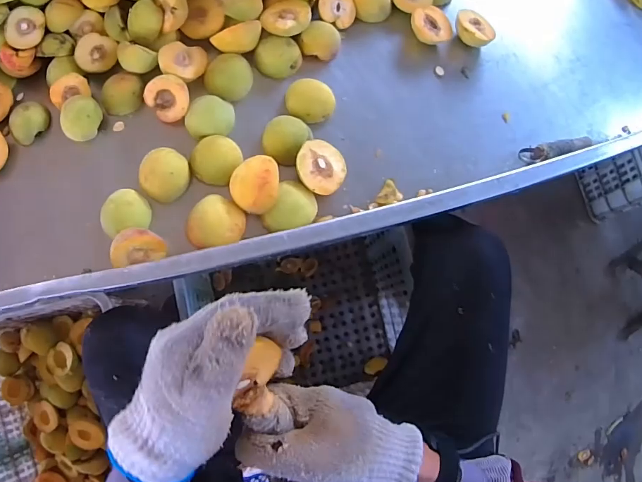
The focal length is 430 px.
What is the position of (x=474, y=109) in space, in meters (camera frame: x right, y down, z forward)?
(0.221, -0.172, 0.556)

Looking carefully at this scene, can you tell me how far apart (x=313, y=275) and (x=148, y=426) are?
0.672 meters

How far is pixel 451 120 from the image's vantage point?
551 millimetres

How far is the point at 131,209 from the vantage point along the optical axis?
46.1 centimetres

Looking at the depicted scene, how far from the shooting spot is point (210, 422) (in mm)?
218

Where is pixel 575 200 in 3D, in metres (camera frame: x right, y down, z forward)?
(0.704, -0.089, 1.028)

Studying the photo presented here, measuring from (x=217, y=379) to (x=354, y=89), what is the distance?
44.3cm

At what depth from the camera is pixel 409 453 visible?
265mm

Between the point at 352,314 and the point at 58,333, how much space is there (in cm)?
57.2

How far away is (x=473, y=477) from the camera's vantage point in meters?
0.290

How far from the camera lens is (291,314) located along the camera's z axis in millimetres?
258

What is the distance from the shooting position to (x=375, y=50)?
1.852 ft

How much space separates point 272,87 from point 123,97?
0.198 metres

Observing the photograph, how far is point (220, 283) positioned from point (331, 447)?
64.4 centimetres

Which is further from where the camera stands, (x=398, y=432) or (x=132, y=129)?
(x=132, y=129)

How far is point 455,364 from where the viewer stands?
0.446 metres

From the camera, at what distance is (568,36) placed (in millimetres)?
624

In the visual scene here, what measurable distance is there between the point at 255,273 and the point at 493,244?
21.64 inches

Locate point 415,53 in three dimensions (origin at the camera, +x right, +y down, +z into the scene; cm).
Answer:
(14.6, -25.7, 56.5)
